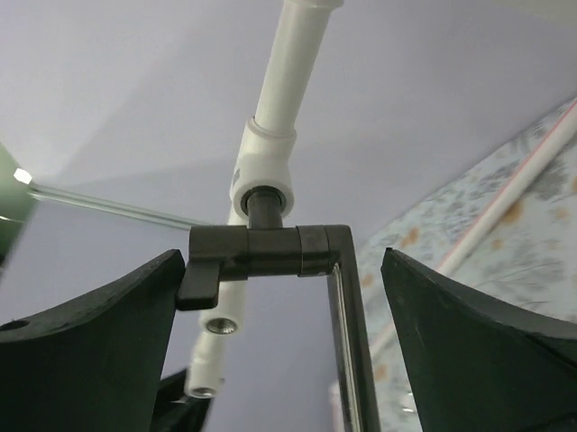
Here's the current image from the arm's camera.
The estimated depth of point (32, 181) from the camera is 38.8 inches.
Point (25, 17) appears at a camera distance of 19.3 inches.
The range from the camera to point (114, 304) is 3.6 inches.
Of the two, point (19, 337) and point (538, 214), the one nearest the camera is point (19, 337).
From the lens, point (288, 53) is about 7.2 inches away.
